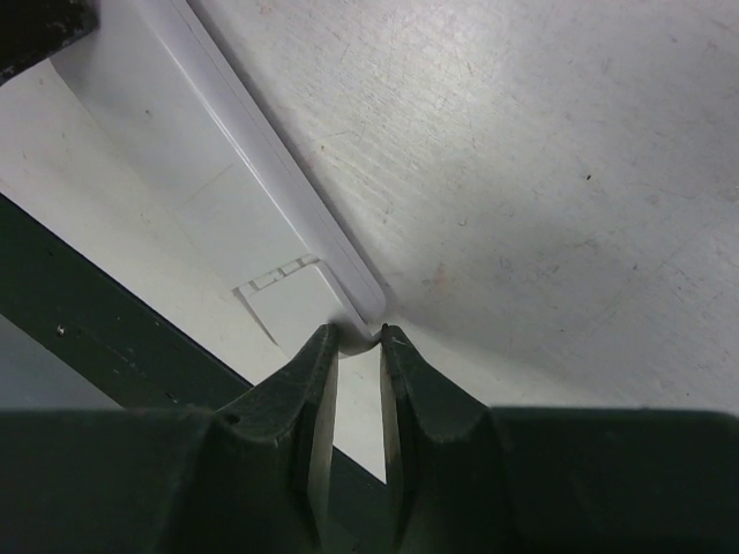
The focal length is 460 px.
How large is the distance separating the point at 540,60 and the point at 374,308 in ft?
0.27

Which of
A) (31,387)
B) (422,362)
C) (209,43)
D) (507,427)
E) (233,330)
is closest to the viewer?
(507,427)

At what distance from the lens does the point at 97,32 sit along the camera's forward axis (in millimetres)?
127

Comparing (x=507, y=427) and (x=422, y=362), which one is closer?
(x=507, y=427)

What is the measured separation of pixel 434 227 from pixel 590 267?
0.143 feet

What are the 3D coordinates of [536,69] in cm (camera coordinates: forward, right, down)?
(10.1, 3.8, -4.6)

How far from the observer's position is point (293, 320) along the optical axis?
159 millimetres

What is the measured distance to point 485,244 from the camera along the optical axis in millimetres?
130

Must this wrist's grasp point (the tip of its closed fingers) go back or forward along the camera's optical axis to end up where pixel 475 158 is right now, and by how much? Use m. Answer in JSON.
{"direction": "back", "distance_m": 0.031}

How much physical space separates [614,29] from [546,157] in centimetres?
2.9

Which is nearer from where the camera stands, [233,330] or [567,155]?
[567,155]

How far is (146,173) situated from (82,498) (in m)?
0.14

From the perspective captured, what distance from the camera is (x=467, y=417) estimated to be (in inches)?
2.91

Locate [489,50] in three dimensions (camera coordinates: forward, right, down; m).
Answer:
(0.103, 0.028, -0.052)

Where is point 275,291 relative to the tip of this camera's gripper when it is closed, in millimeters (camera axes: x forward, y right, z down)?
(6, -28, -13)

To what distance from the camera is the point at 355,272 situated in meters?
0.14

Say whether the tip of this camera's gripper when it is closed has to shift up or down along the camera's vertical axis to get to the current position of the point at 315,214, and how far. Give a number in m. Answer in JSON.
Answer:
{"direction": "up", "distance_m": 0.037}

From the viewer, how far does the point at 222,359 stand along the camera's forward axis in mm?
233

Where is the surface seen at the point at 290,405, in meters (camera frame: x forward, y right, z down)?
(0.079, -0.013, 0.023)

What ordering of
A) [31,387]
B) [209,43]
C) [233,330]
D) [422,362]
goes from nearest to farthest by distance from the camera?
[422,362]
[209,43]
[233,330]
[31,387]

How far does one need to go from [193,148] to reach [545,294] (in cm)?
11.3

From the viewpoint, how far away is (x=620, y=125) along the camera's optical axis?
100 mm

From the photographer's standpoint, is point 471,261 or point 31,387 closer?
point 471,261

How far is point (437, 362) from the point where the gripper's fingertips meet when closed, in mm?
35

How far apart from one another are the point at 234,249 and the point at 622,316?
12.0cm

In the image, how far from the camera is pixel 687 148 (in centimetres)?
9.6

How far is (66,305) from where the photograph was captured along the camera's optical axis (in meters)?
0.28
